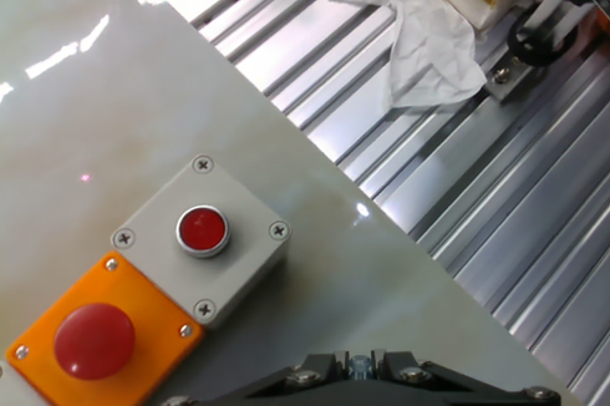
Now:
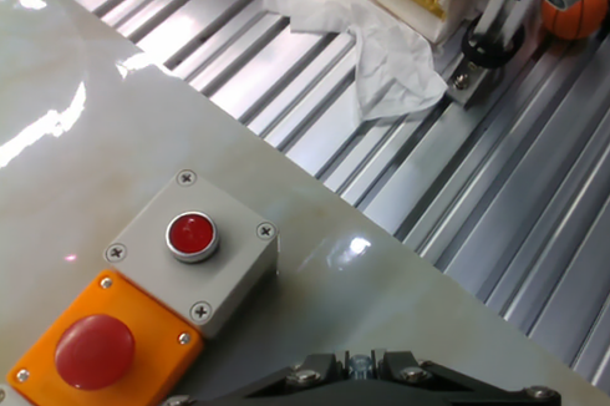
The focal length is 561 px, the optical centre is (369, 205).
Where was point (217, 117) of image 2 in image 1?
[240, 87]
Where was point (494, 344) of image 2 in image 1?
[497, 357]
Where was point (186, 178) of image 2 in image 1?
[202, 165]
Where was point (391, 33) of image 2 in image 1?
[434, 14]
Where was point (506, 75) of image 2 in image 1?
[550, 73]
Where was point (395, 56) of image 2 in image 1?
[435, 40]
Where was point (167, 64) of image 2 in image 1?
[195, 22]
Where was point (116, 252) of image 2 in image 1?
[124, 237]
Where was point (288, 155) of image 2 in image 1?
[310, 136]
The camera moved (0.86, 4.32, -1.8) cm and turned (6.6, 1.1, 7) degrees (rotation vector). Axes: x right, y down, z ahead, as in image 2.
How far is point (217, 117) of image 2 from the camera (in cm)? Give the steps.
In image 1: (240, 87)
Lens distortion: small
With the camera's turn undone = (240, 87) rotated by (-6.6, -1.1, -7) degrees = (221, 170)
Shift in y = 170 − 117 = 53 px
Pixels from centre = 170 − 205 = -35 px
Depth = (focal length × move down − pixels from centre × move ahead) / shift = (561 × 4.32 − (-35) × (-1.8)) / 53 = (2423.52 − 63) / 53 = 2360.52 / 53 = 44.5 cm
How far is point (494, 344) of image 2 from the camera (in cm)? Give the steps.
In image 1: (497, 357)
Lens distortion: small
With the camera's turn undone = (497, 357) rotated by (-6.6, -1.1, -7) degrees = (512, 411)
Shift in y = 411 − 344 = 67 px
Pixels from centre = 411 − 205 = 206 px
Depth = (focal length × move down − pixels from centre × move ahead) / shift = (561 × 4.32 − 206 × (-1.8)) / 67 = (2423.52 − (-370.8)) / 67 = 2794.32 / 67 = 41.7 cm
